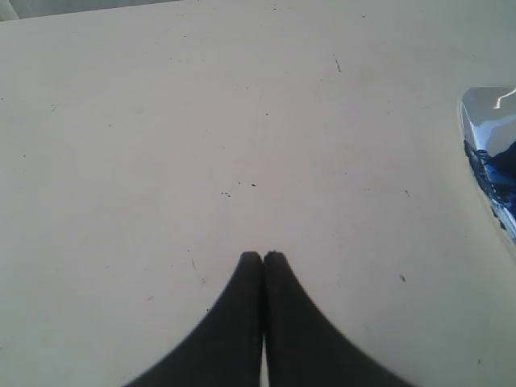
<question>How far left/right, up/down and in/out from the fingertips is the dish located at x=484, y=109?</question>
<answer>Relative to the jaws and in their own frame, the dish located at x=484, y=109 is 190 millimeters to the right, 6 millimeters up and 235 millimeters forward.</answer>
